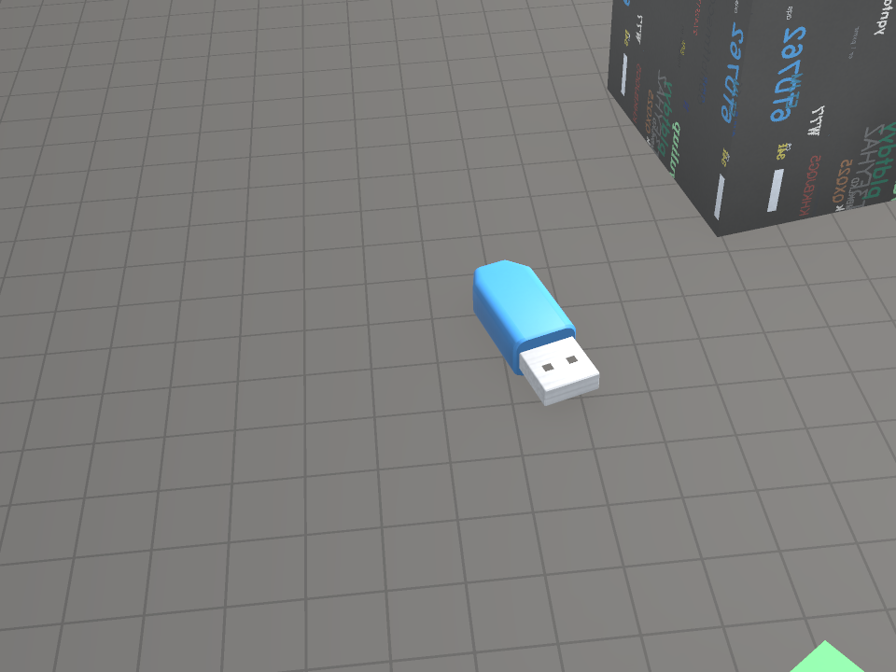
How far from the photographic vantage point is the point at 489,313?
0.789 ft

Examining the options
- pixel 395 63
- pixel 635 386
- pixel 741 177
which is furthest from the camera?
pixel 395 63

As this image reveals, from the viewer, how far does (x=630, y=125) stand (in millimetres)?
306

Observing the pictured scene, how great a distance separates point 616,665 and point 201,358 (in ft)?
0.36

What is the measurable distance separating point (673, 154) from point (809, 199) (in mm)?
35

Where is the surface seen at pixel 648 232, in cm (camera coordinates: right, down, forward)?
(4.7, -2.4, 27.2)

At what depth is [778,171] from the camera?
260 millimetres

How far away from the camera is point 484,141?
0.993ft

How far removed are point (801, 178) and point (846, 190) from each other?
0.01 metres

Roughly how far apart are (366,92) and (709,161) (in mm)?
105

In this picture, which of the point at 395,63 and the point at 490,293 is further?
the point at 395,63

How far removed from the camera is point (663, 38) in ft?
0.90

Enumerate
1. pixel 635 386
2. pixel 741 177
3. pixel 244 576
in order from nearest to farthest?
pixel 244 576
pixel 635 386
pixel 741 177

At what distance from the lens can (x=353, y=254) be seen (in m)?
0.27

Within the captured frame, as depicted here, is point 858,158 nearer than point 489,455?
No

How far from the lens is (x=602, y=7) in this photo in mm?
355

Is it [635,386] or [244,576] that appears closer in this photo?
[244,576]

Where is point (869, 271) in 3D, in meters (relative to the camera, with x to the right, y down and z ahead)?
(0.094, -0.014, 0.259)

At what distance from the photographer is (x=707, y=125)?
261 mm

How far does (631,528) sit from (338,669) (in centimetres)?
5.8

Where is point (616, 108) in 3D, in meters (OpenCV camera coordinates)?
(0.045, -0.061, 0.312)

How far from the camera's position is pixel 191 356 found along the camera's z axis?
0.25 m

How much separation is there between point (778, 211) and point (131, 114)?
0.17m
